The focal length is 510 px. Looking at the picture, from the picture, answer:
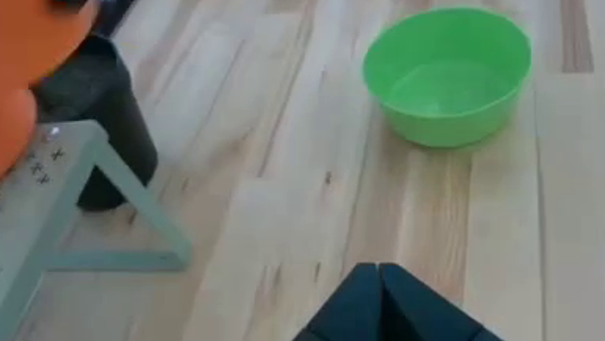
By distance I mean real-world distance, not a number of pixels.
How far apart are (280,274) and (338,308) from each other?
0.271 m

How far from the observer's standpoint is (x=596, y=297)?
279 mm

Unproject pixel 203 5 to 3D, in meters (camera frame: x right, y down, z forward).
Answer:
(-0.113, -0.189, 0.606)

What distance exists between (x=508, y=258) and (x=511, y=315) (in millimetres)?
38

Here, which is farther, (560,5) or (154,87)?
(154,87)

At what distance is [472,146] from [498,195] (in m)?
0.049

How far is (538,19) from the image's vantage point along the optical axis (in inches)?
17.53

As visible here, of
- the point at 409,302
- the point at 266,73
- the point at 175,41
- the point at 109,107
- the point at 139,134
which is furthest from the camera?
the point at 175,41

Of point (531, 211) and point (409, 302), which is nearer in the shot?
point (409, 302)

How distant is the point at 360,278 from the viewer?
9.5cm

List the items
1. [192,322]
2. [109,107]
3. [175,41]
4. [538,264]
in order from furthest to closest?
[175,41], [109,107], [192,322], [538,264]

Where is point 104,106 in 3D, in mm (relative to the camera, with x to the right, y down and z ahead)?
(-142, -46, 380)

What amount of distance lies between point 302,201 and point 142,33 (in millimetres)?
336

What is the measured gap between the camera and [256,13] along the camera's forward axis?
0.568 metres

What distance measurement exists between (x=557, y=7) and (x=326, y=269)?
12.61 inches

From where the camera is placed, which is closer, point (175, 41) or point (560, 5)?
point (560, 5)

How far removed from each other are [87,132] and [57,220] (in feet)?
0.167

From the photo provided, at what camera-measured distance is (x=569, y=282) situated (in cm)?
28.9

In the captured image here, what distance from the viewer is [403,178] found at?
14.60 inches

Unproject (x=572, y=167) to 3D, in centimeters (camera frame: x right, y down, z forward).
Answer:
(18.6, -0.2, 33.9)

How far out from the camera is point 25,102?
0.259 m

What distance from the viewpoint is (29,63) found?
177 millimetres

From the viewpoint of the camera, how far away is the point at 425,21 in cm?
40.7
